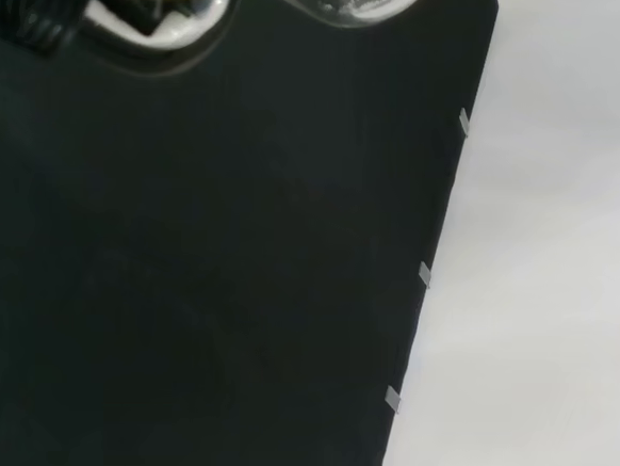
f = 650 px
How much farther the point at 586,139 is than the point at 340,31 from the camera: 9.5 inches.
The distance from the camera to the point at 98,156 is 14.8 inches.
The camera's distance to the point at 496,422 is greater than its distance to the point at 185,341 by 10.7 inches.
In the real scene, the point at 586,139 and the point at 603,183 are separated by 3.0 inches, point to point.
